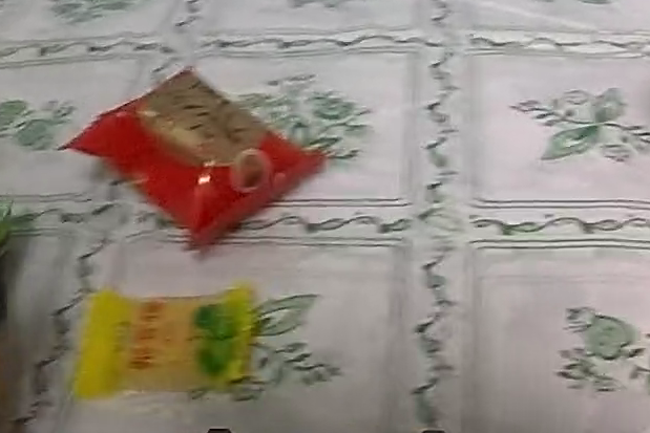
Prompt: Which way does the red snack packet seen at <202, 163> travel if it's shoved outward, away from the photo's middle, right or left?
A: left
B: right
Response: A

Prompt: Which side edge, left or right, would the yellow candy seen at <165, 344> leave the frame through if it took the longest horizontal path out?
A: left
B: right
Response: B

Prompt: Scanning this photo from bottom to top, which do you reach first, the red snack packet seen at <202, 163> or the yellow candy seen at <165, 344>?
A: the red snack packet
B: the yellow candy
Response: B

